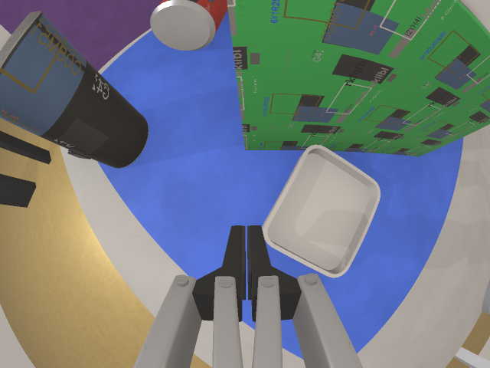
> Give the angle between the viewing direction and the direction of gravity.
10°.
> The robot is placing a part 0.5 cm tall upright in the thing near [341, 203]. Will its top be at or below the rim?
Yes.
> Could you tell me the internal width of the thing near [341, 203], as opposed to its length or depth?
6.3 cm.
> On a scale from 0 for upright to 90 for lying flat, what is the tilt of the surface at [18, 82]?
0°.
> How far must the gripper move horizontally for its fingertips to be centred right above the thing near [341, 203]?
5.7 cm.
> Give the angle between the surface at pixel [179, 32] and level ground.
90°.
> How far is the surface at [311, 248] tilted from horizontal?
0°.
